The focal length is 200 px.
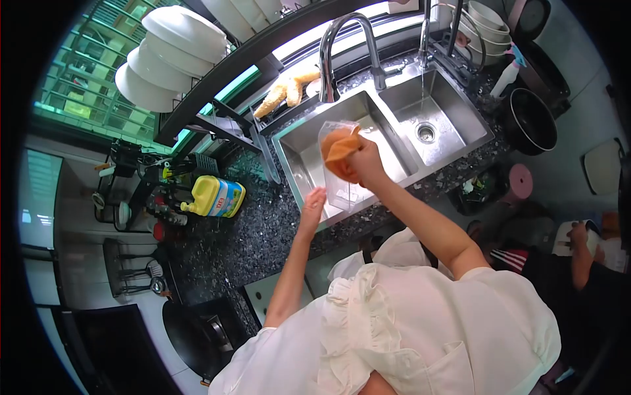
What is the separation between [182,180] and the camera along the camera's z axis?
2.340ft

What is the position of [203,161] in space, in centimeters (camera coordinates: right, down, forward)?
(-49.6, -16.7, 68.0)

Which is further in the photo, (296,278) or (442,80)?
(442,80)

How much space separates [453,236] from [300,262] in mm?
354

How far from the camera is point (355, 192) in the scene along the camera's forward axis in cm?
61.5

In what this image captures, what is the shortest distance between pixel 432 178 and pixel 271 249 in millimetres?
630

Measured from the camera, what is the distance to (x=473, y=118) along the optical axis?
0.575m

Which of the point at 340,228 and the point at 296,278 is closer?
the point at 296,278

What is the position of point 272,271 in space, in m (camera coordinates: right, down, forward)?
(-0.216, 0.264, 0.733)

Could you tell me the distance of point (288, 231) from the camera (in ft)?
2.388

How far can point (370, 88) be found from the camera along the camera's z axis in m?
0.685

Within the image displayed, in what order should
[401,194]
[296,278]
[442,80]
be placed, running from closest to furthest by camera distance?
[401,194], [296,278], [442,80]

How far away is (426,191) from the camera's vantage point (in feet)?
1.947

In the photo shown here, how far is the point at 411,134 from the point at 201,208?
3.030ft

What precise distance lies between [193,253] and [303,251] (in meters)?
0.795

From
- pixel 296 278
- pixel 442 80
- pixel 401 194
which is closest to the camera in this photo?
pixel 401 194

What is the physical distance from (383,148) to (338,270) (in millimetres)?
575

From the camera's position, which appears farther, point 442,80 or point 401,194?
point 442,80

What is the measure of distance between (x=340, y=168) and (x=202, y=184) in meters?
0.486

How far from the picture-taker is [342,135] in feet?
1.240

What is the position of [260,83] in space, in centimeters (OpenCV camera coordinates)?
(-26.6, -47.4, 66.2)

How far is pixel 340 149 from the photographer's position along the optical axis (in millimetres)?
377

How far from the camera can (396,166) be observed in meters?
0.820
